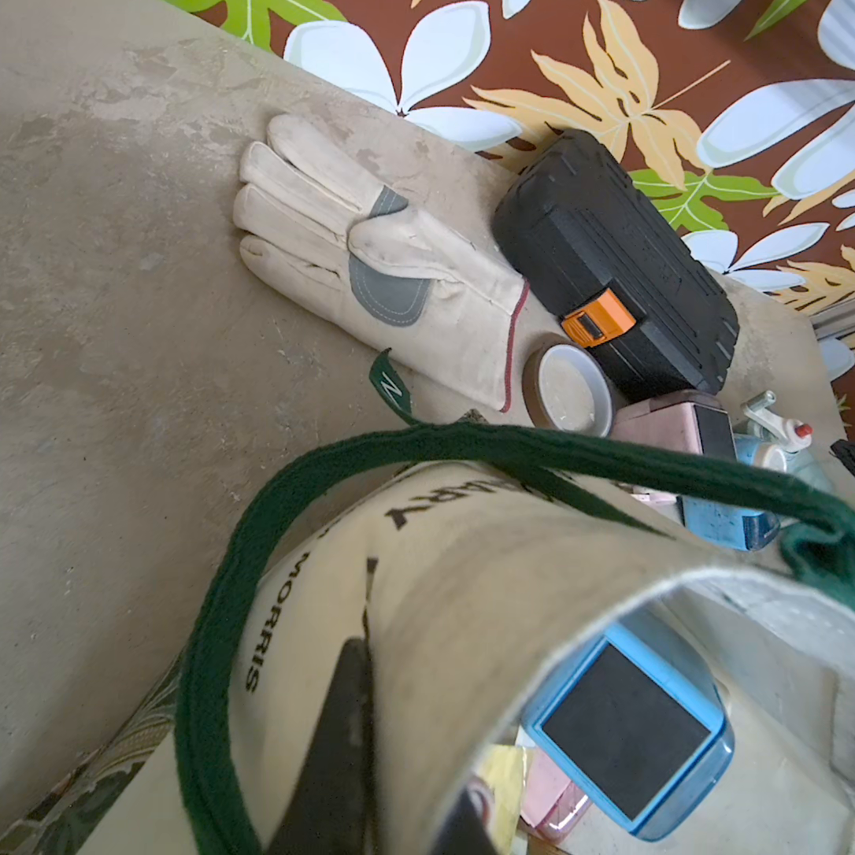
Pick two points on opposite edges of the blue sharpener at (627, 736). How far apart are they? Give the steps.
Physical size ≈ 6.4 cm
Edges: (578, 785), (704, 662)
Size in pixels = √((704 − 578)² + (785 − 662)²) = 176 px
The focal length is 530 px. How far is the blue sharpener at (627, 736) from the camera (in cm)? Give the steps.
Distance = focal length × physical size ÷ size in pixels = 530 × 6.4 ÷ 176 = 19.3 cm
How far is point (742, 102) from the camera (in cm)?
47.6
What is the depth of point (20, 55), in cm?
32.5
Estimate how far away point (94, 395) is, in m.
0.283
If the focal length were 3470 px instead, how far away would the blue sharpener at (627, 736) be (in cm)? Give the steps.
Distance = focal length × physical size ÷ size in pixels = 3470 × 6.4 ÷ 176 = 126.2 cm
